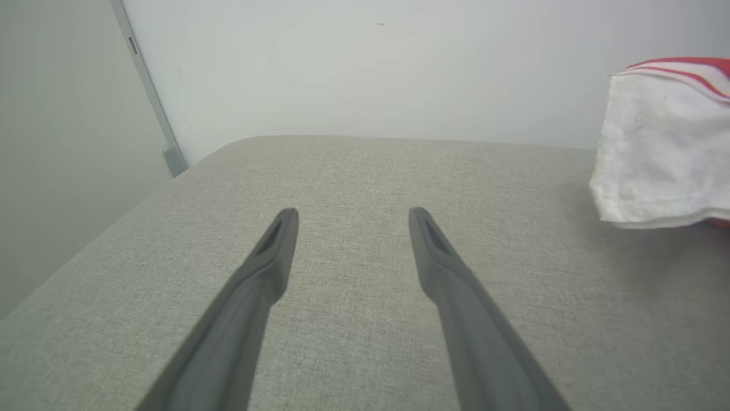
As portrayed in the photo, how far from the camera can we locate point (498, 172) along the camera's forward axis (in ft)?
1.134

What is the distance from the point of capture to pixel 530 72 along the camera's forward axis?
0.537m

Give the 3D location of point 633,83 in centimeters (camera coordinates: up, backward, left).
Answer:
(8.5, -19.4, -20.3)

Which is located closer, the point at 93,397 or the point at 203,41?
the point at 93,397

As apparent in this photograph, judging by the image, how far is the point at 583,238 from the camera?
0.243m

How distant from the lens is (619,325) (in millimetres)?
181

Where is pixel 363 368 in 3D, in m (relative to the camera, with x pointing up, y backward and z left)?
(-0.108, -0.175, -0.002)

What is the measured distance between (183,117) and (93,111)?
207 mm

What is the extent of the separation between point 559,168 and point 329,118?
494 mm

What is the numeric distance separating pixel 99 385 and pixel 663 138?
0.420 meters

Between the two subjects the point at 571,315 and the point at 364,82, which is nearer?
the point at 571,315

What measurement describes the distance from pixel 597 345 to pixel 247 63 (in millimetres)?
754

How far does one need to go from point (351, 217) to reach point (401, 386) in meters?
0.156

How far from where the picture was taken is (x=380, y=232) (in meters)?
0.264

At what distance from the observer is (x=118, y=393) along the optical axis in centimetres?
17.2

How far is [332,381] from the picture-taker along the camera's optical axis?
0.559ft

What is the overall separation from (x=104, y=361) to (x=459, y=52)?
2.162 feet

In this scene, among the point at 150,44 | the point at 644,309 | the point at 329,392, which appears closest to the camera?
the point at 329,392

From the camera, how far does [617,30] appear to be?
468mm

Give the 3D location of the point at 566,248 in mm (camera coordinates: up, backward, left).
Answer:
(-44, -235, -178)

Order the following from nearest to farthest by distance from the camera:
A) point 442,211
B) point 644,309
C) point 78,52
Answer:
point 644,309
point 442,211
point 78,52

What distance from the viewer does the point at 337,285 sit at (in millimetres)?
221

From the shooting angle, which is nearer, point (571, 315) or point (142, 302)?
point (571, 315)
